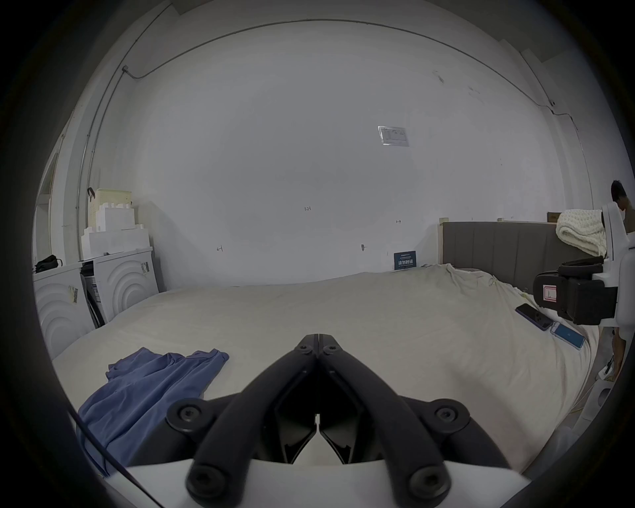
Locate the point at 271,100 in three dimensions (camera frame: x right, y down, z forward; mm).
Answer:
(-346, -1134, 1048)

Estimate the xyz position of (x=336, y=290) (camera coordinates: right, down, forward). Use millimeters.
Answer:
(93, 181, 931)

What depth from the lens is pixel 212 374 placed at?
1.132 ft

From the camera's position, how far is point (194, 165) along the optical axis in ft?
3.614

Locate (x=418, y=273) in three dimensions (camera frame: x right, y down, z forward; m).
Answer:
(0.602, 0.111, 1.028)

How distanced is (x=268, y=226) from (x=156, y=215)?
1.010 m

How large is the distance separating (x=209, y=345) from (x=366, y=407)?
1.979ft

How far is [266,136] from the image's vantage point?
3.579ft

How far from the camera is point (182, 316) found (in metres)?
0.665

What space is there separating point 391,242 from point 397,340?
2.828 ft

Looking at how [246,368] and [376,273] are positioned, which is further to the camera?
[376,273]

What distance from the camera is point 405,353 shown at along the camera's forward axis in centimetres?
40.0

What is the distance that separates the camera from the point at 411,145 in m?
1.118

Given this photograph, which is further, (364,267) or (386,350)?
(364,267)

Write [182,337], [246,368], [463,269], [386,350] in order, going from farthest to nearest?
[463,269], [182,337], [386,350], [246,368]

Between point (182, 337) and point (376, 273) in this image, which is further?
point (376, 273)

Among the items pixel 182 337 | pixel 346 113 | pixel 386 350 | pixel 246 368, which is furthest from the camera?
pixel 346 113

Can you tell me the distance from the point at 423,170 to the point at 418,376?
4.362ft

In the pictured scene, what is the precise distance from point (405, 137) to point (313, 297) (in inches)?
50.27

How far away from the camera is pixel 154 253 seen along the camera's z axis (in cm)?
116.8

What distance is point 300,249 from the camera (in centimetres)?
120.4

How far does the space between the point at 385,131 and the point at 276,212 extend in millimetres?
973

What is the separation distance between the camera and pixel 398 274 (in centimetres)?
108.6
